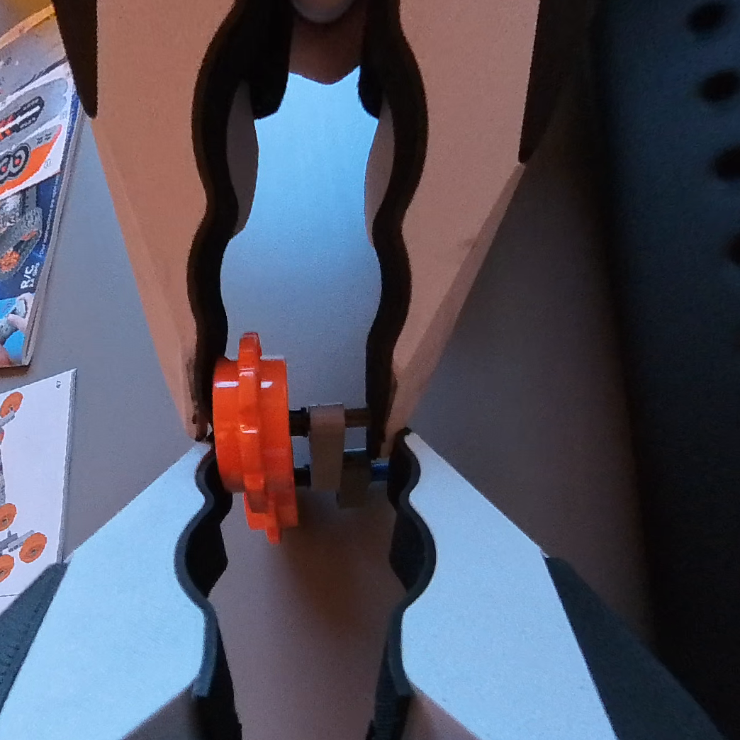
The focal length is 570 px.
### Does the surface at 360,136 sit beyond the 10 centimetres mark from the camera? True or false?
true

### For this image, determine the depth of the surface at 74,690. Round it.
Somewhere near 6 centimetres.

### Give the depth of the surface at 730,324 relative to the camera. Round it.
14 centimetres.

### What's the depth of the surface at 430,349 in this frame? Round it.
I'd say 13 centimetres.

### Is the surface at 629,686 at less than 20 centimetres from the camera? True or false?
true

